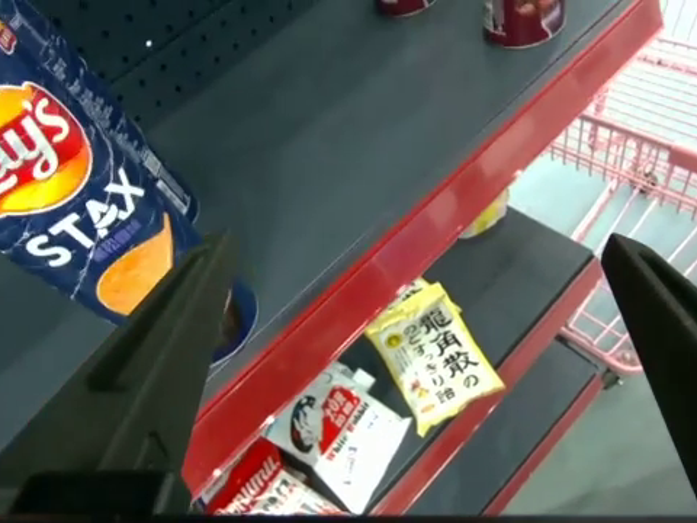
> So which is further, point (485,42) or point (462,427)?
point (462,427)
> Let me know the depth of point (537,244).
75.7 cm
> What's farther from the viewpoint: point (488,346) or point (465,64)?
point (488,346)
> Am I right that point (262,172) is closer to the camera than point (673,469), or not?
yes
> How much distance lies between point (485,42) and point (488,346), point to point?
42.8 cm
